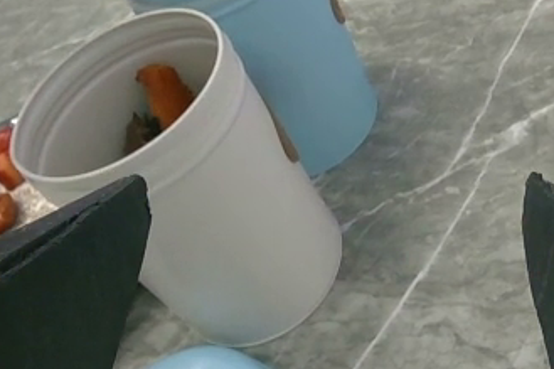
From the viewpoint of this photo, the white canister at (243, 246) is thirty-one centimetres away.
